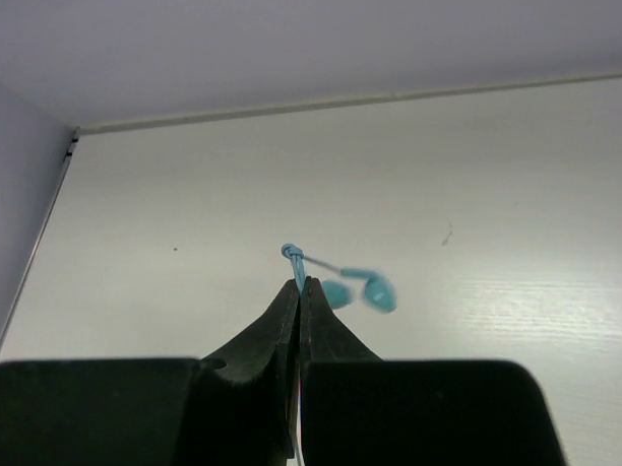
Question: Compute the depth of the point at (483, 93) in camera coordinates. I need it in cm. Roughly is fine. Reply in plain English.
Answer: The depth of the point at (483, 93) is 47 centimetres.

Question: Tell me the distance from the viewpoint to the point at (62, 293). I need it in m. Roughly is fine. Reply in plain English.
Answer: Measured from the camera, the point at (62, 293) is 0.60 metres away.

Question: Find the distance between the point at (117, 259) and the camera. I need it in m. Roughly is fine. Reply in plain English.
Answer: Seen from the camera, the point at (117, 259) lies at a depth of 0.58 metres.

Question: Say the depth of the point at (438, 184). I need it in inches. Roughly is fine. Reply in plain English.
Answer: The distance from the camera to the point at (438, 184) is 18 inches.

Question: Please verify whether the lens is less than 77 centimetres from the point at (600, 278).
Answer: Yes

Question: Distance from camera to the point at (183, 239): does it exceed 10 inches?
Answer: Yes

